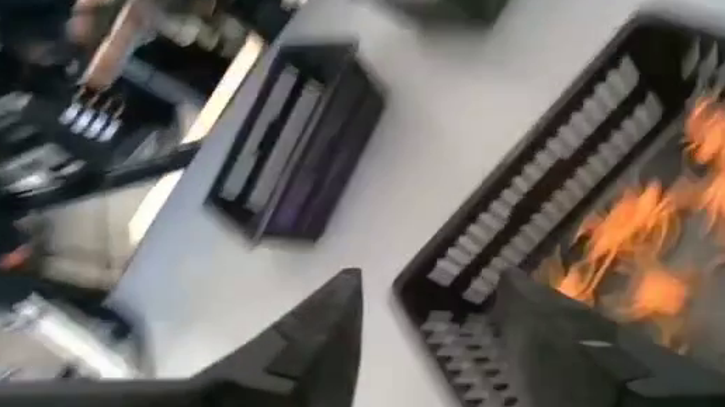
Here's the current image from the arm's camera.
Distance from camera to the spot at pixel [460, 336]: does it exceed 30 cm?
No.
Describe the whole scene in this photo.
A dark gripper reaches in from the bottom over a pale grey-white surface. A small dark container with light strips inside stands on the surface, and a larger dark tray on the right holds rows of pale pieces and a cluster of bright orange items. The picture is blurred, and a cluttered area with dark and light objects shows on the left.
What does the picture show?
It is a blurry view past a dark gripper of a pale surface with dark containers, one of which holds orange items and rows of pale pieces.
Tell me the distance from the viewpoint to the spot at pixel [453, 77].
30.8 cm.
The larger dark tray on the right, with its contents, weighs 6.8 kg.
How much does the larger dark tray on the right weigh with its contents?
It weighs 6.8 kg with its contents.
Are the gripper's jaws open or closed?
Open
